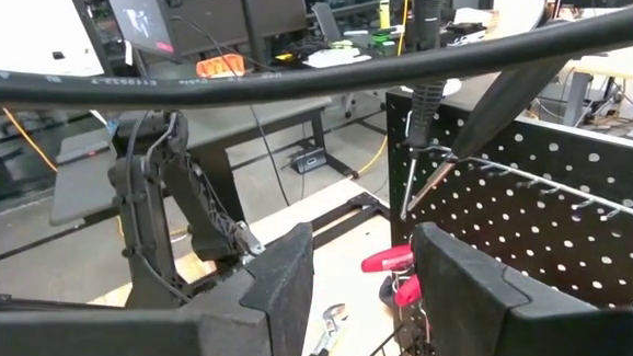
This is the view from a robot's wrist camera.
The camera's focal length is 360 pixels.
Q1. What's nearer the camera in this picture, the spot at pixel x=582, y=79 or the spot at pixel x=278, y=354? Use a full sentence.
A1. In this photo, of the spot at pixel x=582, y=79 and the spot at pixel x=278, y=354, the one closer to the camera is the spot at pixel x=278, y=354.

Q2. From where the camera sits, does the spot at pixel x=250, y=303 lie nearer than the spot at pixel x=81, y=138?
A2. Yep.

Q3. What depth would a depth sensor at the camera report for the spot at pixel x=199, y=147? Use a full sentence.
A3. In camera coordinates, the spot at pixel x=199, y=147 has a depth of 96.5 cm.

